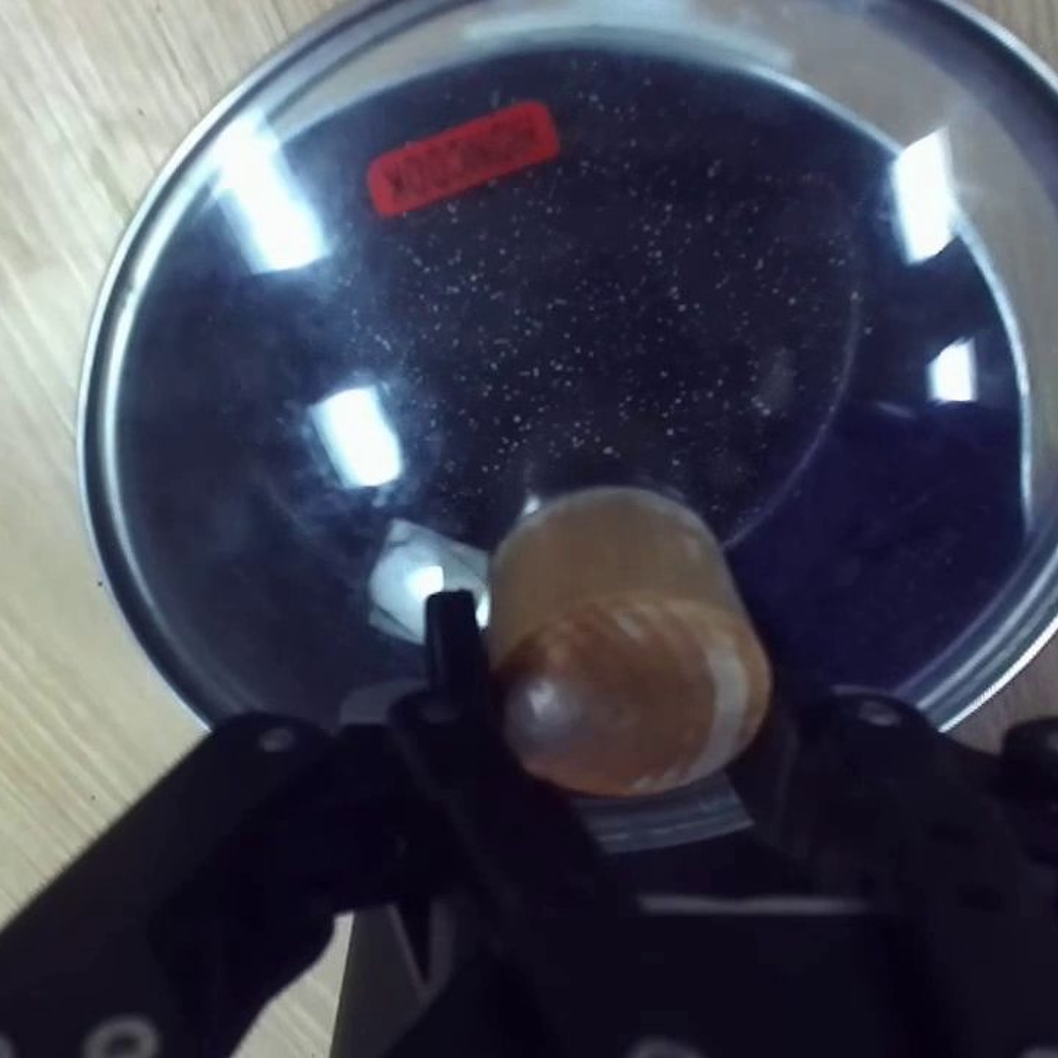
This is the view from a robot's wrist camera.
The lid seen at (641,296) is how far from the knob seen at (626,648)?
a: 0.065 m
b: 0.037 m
a: 0.065 m
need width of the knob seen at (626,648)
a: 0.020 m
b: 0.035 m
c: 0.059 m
b: 0.035 m
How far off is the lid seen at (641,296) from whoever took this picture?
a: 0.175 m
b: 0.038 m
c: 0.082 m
a: 0.175 m
